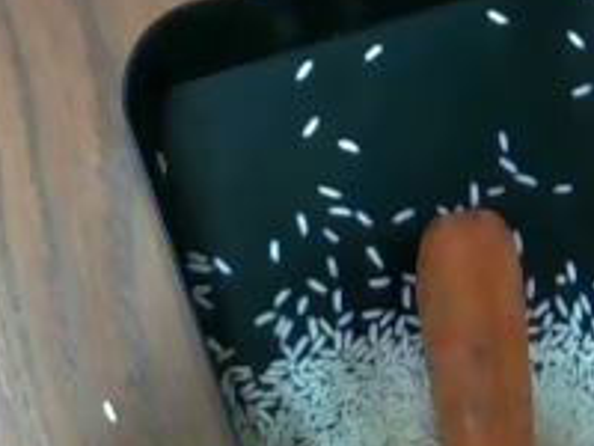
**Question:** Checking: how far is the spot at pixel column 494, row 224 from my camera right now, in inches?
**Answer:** 10.8 in.

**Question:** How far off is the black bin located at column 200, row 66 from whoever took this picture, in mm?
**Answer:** 277 mm.

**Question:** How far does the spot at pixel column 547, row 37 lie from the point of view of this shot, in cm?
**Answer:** 31.8 cm.

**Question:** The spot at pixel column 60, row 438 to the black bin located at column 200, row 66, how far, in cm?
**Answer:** 11.2 cm.

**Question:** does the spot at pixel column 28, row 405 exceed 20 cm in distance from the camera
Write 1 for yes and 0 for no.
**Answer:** 1

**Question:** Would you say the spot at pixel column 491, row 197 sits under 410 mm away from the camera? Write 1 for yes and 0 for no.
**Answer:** 1

